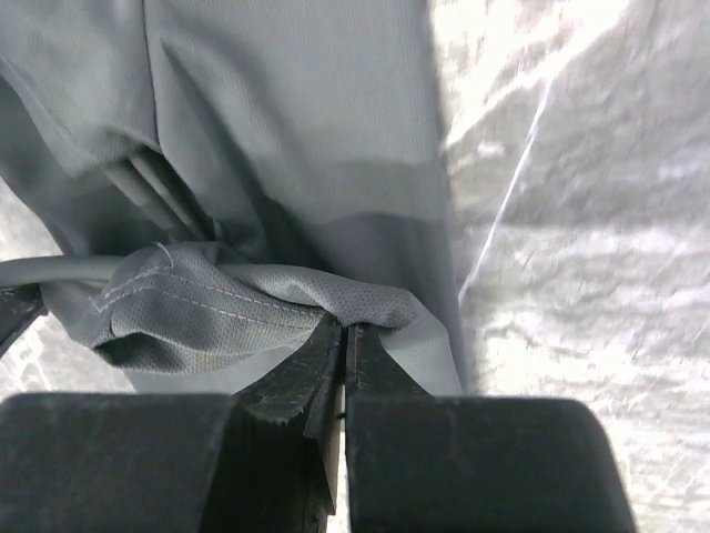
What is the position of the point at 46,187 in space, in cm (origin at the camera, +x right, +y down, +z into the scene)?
(-15.0, -3.6, 20.4)

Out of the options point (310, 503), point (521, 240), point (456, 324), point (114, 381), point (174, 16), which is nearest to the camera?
point (310, 503)

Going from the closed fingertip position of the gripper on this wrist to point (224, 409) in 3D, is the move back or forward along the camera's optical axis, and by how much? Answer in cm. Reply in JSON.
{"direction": "back", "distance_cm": 11.6}

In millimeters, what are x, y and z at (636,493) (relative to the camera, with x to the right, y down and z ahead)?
(146, 123, 230)

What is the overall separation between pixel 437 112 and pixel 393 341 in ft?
0.262

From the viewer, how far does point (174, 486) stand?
30mm

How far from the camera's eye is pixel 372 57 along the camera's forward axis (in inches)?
5.61

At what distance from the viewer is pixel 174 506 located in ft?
0.095

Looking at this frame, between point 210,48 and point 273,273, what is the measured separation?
0.080 m

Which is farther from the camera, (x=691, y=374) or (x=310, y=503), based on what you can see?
(x=691, y=374)

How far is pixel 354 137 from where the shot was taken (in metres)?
0.158

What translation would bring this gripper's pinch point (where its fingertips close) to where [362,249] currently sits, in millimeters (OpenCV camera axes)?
(5, -25, 30)

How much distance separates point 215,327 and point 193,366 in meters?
0.015

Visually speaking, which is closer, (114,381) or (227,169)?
(227,169)

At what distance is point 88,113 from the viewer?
0.156m

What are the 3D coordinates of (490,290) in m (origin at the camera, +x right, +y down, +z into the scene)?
(0.054, 0.011, 0.185)

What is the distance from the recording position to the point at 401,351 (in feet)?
0.481

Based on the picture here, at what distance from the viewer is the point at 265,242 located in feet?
0.608

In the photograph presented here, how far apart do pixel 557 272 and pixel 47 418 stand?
17.3cm

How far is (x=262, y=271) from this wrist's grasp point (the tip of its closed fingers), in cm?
3.3

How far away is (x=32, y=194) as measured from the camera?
0.209m

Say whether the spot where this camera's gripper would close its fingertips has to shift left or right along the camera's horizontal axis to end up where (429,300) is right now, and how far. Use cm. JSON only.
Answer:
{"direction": "right", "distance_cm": 3.4}

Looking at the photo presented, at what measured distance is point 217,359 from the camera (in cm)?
14.6

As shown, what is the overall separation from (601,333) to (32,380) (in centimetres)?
40.1

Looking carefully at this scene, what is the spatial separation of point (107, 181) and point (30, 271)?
0.052 metres

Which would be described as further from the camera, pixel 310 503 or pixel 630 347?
pixel 630 347

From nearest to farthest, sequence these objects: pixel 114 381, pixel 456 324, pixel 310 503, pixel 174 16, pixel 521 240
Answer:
pixel 310 503 → pixel 174 16 → pixel 521 240 → pixel 456 324 → pixel 114 381
